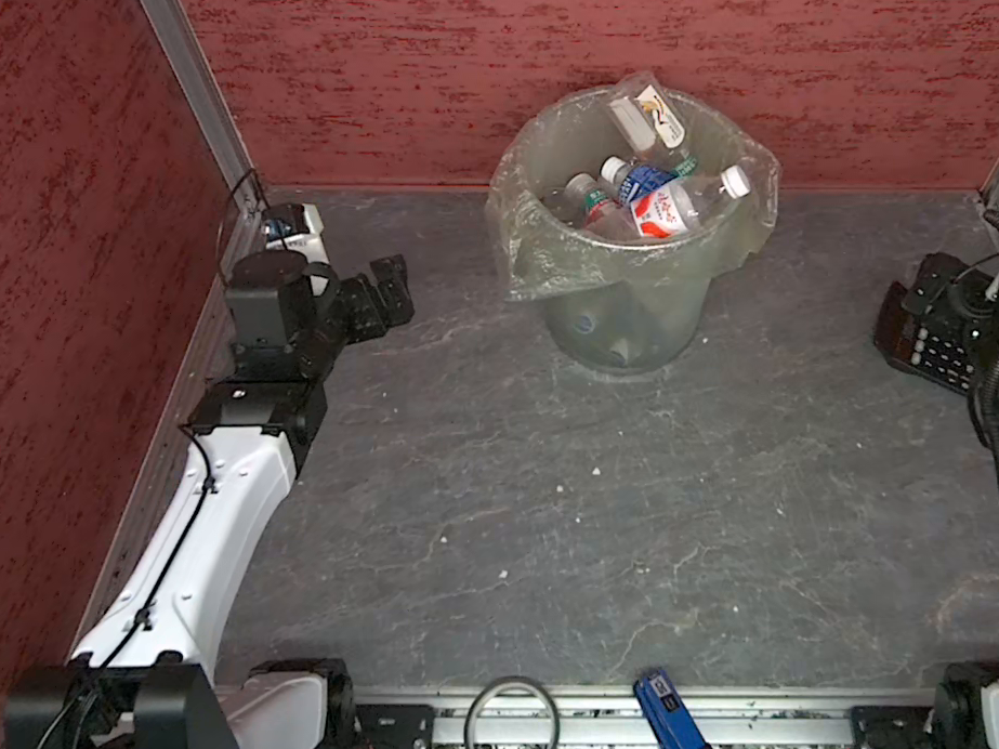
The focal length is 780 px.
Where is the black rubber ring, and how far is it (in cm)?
(555, 720), 76.1 cm
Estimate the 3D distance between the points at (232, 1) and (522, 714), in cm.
92.2
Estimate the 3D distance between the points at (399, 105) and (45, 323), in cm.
52.5
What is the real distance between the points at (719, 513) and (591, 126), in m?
0.486
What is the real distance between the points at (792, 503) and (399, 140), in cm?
76.5
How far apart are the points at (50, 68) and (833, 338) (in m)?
0.981
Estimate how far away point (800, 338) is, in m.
1.071
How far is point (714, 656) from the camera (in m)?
0.818
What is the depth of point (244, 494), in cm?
51.9
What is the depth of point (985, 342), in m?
0.657
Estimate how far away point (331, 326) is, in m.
0.706
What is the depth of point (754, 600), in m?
0.853
